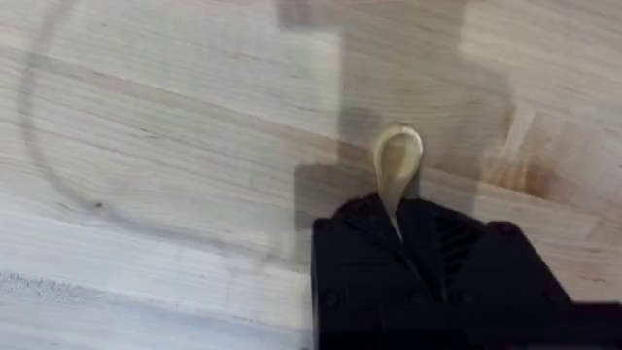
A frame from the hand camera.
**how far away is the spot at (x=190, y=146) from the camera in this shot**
approx. 18.8 centimetres

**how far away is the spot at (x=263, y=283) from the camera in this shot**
approx. 22.8 centimetres

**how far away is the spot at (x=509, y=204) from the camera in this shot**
approx. 21.0 centimetres

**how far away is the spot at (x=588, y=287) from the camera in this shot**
approx. 24.0 centimetres

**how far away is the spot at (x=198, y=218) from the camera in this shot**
approx. 20.6 centimetres

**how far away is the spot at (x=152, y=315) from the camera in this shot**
approx. 23.6 centimetres

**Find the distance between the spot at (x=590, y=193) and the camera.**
approx. 20.9 centimetres

